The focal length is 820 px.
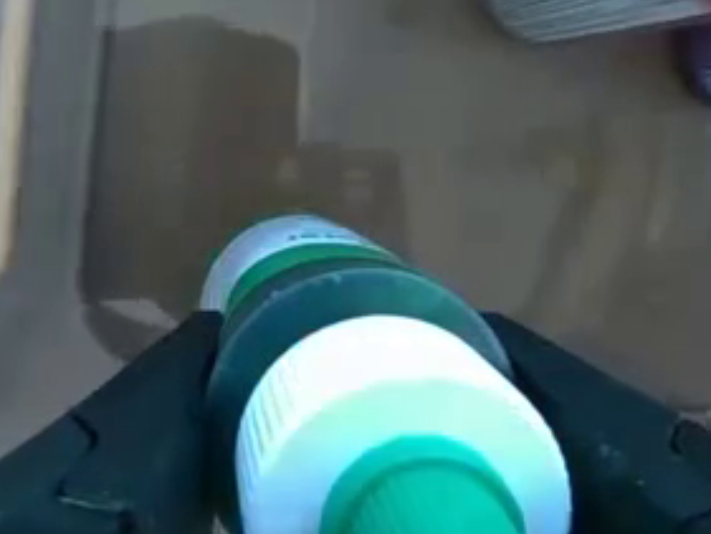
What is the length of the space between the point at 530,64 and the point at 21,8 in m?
0.117

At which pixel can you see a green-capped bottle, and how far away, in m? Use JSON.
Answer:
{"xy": [393, 439], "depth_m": 0.068}

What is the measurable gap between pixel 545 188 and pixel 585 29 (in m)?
0.047

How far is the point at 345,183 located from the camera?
19.1cm

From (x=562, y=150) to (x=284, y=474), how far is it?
152 millimetres

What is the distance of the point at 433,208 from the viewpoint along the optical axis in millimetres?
197

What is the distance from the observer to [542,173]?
0.201m

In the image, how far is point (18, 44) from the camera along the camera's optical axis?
168mm

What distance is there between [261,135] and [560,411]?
0.392 ft

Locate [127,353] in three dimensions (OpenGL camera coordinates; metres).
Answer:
(-0.052, -0.020, -0.185)

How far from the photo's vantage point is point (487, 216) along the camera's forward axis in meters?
0.200

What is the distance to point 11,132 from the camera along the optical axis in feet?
0.563

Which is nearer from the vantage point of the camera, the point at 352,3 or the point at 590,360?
the point at 352,3

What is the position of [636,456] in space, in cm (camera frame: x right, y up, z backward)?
(2.3, -1.5, -7.1)

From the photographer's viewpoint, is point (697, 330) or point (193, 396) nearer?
point (193, 396)

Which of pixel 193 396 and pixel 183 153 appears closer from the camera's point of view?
pixel 193 396

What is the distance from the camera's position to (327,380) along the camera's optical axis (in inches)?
2.73

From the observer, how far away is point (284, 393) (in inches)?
2.80
